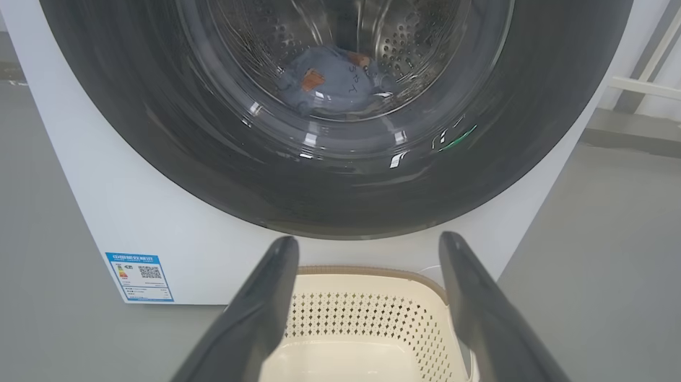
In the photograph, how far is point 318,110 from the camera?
0.44 metres

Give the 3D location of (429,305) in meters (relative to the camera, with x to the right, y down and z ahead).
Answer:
(0.126, 0.163, 0.484)

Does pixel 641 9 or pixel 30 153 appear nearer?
pixel 641 9

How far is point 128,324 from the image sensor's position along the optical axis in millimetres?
534

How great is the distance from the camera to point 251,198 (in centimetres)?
38.1

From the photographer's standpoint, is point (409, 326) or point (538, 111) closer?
point (538, 111)

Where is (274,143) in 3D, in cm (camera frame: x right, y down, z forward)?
(-6.9, -5.0, 37.6)

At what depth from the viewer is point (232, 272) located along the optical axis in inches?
19.91

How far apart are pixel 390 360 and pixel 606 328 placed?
40.7cm

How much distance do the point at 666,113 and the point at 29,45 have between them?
6.377 ft

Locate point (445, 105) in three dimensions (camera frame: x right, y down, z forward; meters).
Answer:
(0.116, -0.093, 0.369)

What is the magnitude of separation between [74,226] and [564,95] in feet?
2.56

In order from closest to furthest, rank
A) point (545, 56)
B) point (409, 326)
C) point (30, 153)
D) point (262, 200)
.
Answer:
point (545, 56) → point (262, 200) → point (409, 326) → point (30, 153)

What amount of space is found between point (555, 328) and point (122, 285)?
69.1 cm

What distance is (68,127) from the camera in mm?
366

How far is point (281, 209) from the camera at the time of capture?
0.39 meters

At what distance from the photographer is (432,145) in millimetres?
373

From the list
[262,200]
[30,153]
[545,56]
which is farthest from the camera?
[30,153]

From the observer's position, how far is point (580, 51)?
0.919 ft

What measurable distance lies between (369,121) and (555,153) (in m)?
0.23

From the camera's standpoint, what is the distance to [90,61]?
290 mm

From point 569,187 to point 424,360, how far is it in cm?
73.4

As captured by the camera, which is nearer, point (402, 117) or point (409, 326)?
point (402, 117)
